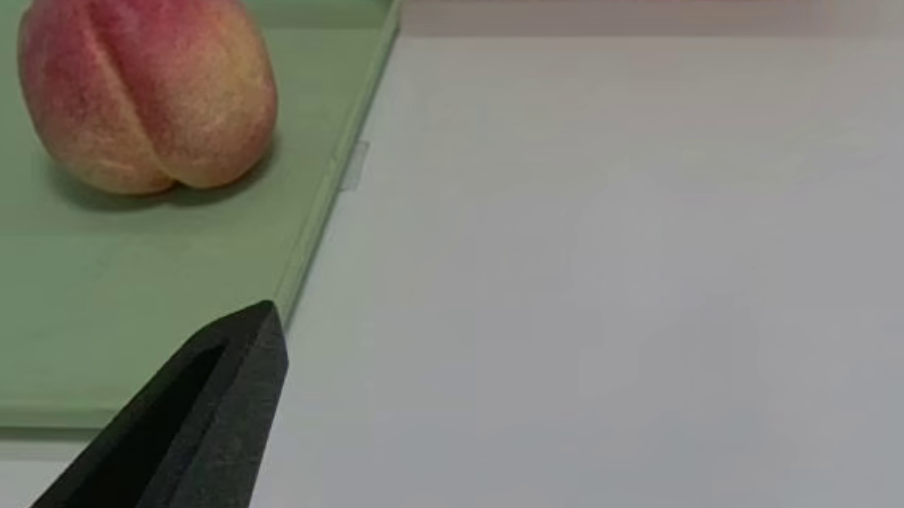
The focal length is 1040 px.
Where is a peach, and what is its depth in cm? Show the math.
Position in the image: (141, 50)
Edge pixels: (19, 77), (267, 52)
Size in the image = √((267 - 19)² + (77 - 52)²) = 249 px
Physical size ≈ 7.0 cm
Distance from the camera = focal length × physical size / size in the image = 1040 × 7.0 / 249 = 29.2 cm
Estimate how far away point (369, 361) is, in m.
0.278
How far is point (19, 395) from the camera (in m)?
0.266
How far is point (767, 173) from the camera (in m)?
0.347
